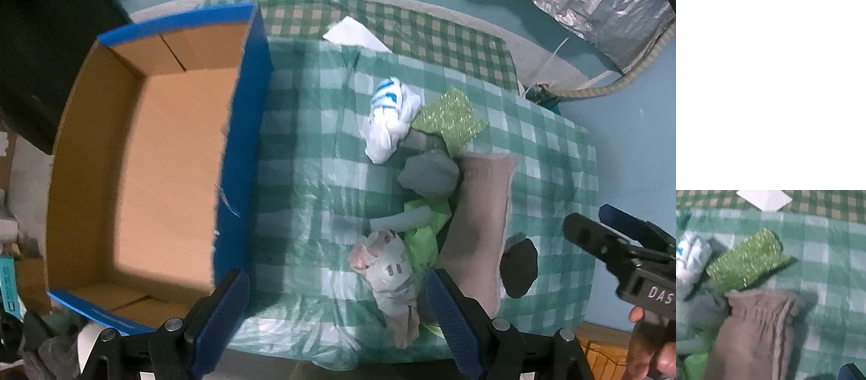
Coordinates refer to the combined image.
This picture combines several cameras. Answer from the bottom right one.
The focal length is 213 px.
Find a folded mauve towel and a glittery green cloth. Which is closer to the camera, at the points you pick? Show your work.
Folded mauve towel: at (749, 372), depth ≈ 21.6 cm
Glittery green cloth: at (749, 262), depth ≈ 27.7 cm
Depths: 21.6 < 27.7
Closer: folded mauve towel
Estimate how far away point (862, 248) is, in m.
0.270
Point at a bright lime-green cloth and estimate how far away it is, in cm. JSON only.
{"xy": [695, 363], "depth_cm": 26.3}
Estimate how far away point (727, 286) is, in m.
0.263
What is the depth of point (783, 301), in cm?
22.1
